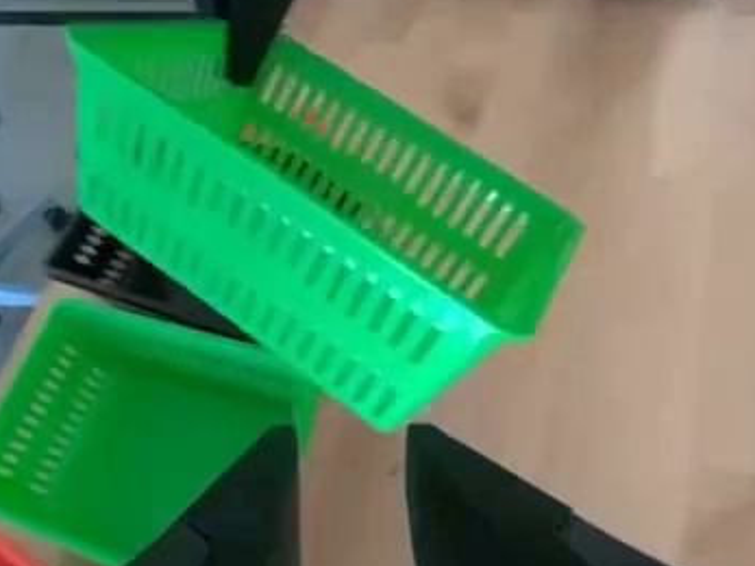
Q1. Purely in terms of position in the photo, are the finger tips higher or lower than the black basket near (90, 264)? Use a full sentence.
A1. In the photo, the finger tips appear lower than the black basket near (90, 264).

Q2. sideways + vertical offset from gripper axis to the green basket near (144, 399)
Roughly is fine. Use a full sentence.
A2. The alignment correction needed for the green basket near (144, 399) in the tool frame is 93 mm left and 114 mm down.

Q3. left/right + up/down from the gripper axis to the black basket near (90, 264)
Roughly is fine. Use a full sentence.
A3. In gripper coordinates, pointing the fingers straight at the black basket near (90, 264) calls for a shift of 131 mm left and 49 mm down.

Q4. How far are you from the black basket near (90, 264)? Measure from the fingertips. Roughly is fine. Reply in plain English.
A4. Straight-line range from the fingertips to the black basket near (90, 264): 340 mm.

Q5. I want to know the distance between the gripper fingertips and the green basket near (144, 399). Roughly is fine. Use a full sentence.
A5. From the fingertips, the distance to the green basket near (144, 399) comes to 299 mm.

